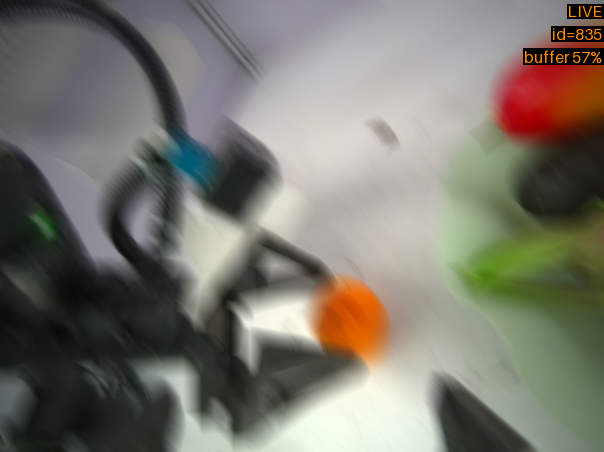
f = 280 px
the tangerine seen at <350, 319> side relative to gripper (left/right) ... Right
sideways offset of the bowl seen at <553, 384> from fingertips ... Right 11 cm
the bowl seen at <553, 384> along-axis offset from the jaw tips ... 2 cm
